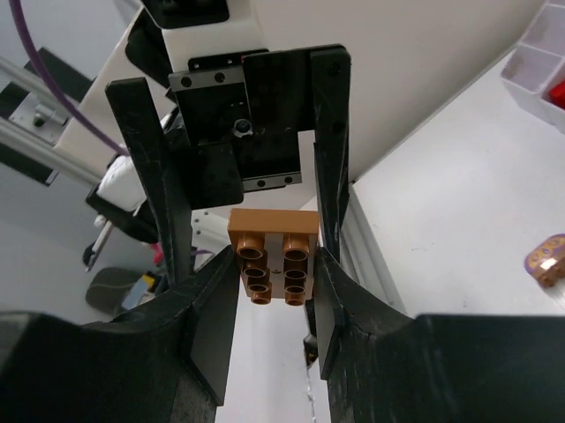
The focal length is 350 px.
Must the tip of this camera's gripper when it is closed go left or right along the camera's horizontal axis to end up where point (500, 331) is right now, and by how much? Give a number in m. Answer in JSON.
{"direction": "right", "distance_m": 0.026}

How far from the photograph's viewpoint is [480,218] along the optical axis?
0.523 m

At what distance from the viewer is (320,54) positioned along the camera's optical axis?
18.6cm

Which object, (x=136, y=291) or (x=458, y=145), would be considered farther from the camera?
(x=136, y=291)

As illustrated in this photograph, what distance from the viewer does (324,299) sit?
0.098 meters

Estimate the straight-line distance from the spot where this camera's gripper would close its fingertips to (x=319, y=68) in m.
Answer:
0.106

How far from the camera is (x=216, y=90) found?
0.705ft

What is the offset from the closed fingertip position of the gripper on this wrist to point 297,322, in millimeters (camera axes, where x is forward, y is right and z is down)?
(556, 22, 214)

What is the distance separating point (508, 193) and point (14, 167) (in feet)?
3.578

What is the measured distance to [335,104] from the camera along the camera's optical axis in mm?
195

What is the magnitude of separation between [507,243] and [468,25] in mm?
459

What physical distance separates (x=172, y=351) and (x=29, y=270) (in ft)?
9.561

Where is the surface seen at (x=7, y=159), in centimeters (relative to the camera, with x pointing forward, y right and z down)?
(85.1, -70.3, -12.2)

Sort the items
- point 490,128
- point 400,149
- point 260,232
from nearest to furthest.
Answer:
1. point 260,232
2. point 490,128
3. point 400,149

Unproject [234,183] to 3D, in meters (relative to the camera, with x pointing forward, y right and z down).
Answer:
(0.243, -0.039, -0.018)

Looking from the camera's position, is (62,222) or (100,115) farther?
(62,222)

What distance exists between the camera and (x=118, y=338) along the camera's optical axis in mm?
45

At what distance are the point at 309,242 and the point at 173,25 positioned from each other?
0.493 ft

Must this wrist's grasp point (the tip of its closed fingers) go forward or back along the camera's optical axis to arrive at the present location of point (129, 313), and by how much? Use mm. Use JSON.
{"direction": "back", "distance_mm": 72}

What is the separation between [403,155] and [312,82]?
1.946 feet

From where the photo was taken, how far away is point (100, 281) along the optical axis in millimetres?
2597

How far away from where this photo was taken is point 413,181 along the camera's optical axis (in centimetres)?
67.3

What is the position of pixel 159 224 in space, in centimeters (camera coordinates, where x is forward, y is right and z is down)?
(19.3, -7.3, 0.9)

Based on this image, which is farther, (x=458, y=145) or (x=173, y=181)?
(x=458, y=145)

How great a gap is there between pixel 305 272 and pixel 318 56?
11.9 cm

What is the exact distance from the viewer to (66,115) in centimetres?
87.1

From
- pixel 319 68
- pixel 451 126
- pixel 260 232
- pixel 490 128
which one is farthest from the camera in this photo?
pixel 451 126
